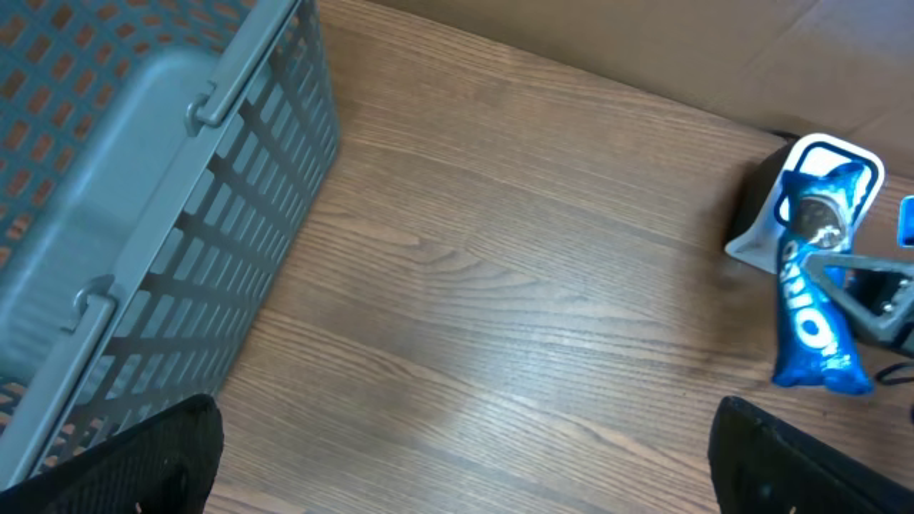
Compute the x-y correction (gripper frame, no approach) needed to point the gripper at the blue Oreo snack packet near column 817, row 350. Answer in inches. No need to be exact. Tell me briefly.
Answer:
You'd move 10 inches to the right and 5 inches down.
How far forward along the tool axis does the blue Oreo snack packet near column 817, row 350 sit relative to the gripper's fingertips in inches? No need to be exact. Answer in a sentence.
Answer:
Along the gripper's pointing direction, the blue Oreo snack packet near column 817, row 350 lies ahead of the fingertips by 8 inches.
